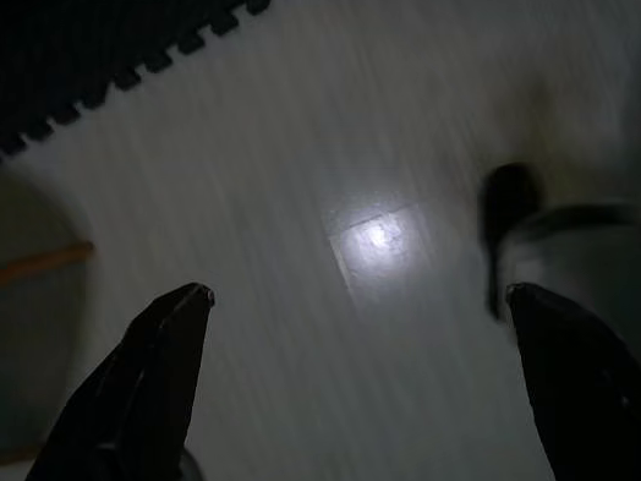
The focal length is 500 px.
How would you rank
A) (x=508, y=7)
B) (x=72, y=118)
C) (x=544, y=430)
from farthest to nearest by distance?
(x=72, y=118) > (x=508, y=7) > (x=544, y=430)

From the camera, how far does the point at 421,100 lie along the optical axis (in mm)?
567

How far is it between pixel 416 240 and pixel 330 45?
0.252 m

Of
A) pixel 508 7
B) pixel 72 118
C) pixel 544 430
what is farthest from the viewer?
pixel 72 118

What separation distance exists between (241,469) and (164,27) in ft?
1.857

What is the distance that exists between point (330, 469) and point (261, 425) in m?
0.104

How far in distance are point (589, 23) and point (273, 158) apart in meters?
0.378

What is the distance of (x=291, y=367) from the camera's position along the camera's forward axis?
0.631 m

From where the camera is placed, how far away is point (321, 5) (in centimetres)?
59.2

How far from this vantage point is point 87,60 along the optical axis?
2.075 ft

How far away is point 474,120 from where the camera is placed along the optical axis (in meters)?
0.556

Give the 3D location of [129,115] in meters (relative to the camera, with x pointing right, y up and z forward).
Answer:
(-0.249, 0.163, 0.654)

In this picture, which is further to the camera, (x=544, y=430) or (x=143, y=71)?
(x=143, y=71)

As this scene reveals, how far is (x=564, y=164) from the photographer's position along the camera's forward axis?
54.3cm

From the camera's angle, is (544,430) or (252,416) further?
(252,416)

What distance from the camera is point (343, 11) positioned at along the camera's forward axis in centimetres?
58.6

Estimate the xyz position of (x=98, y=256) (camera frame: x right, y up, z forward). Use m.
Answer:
(-0.297, -0.021, 0.671)

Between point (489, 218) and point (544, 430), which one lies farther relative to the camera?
point (489, 218)

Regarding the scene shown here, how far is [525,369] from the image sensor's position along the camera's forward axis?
106mm

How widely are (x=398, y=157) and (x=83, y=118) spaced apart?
41.3 centimetres

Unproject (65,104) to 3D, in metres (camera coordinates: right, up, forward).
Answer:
(-0.326, 0.174, 0.642)

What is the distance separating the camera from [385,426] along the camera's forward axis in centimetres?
60.8

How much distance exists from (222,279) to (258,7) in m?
0.331
